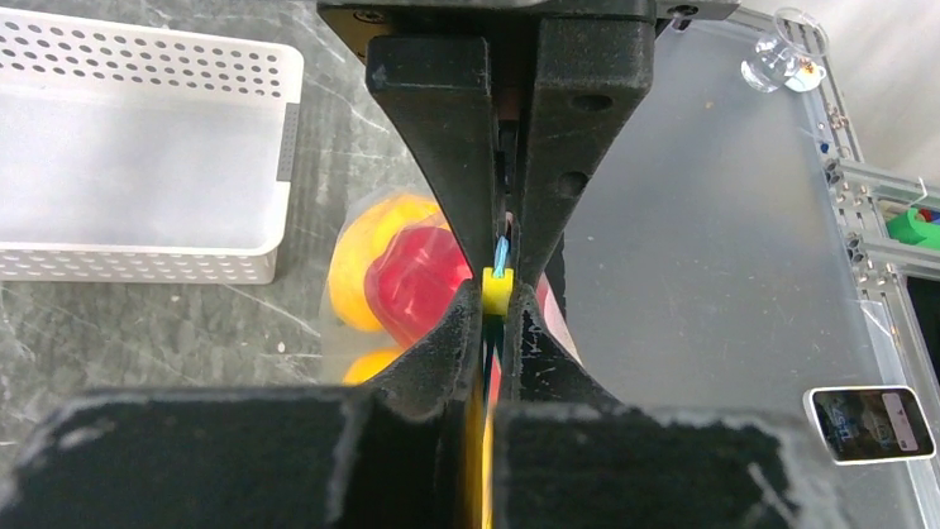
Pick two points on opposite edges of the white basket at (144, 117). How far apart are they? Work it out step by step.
Physical size: about 21.6 cm
Edge pixels: (140, 281), (147, 28)
Apparent size = sqrt((147 - 140)^2 + (281 - 28)^2) = 253 px
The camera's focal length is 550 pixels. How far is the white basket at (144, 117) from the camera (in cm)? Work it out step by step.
Depth = focal length * physical size / apparent size = 550 * 21.6 / 253 = 47.0 cm
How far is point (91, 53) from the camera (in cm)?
46.8
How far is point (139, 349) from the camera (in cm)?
42.2
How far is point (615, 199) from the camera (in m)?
0.625
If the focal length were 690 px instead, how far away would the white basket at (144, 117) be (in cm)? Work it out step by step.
Depth = focal length * physical size / apparent size = 690 * 21.6 / 253 = 58.9 cm
